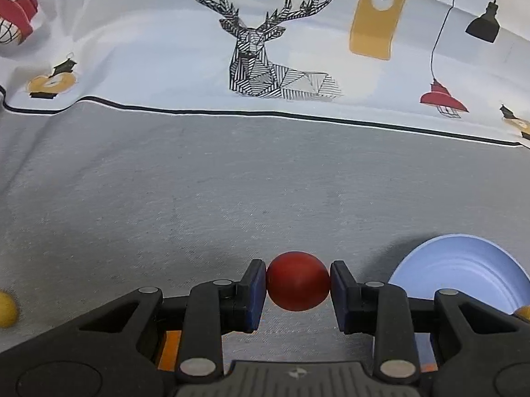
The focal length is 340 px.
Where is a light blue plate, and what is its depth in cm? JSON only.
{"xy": [473, 265], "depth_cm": 28.5}
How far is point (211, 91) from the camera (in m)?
0.33
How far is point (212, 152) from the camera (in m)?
0.29
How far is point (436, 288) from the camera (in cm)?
26.7
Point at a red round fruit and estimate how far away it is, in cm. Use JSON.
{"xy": [297, 279], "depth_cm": 14.3}
